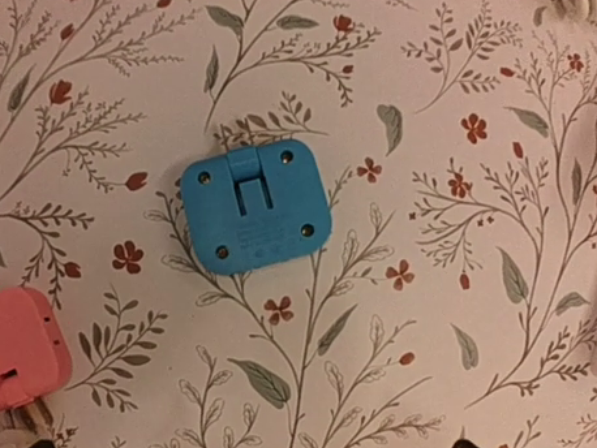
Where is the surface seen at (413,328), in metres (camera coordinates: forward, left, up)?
(0.214, -0.058, -0.052)

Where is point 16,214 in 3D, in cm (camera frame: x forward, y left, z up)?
(20.8, 15.2, 0.7)

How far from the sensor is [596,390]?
0.216m

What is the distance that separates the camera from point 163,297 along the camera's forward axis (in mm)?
208

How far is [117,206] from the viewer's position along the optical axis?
212mm

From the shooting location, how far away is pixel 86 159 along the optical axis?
0.705 feet

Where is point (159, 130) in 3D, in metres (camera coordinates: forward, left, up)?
(0.220, 0.071, 0.049)

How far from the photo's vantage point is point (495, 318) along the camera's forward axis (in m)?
0.218

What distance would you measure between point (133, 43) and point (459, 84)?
0.186 meters

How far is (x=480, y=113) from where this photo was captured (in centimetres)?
23.4

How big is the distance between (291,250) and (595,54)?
0.254 m

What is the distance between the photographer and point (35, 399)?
187 millimetres

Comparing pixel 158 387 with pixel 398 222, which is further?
pixel 398 222

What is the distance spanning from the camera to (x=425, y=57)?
237 millimetres

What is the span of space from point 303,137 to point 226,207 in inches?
2.22

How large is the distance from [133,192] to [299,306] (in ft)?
0.331

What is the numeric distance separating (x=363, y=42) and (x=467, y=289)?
145mm

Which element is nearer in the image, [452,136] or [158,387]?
[158,387]

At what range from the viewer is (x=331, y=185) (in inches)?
8.72

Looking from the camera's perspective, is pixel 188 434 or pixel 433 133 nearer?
pixel 188 434

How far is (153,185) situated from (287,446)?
14.7 cm
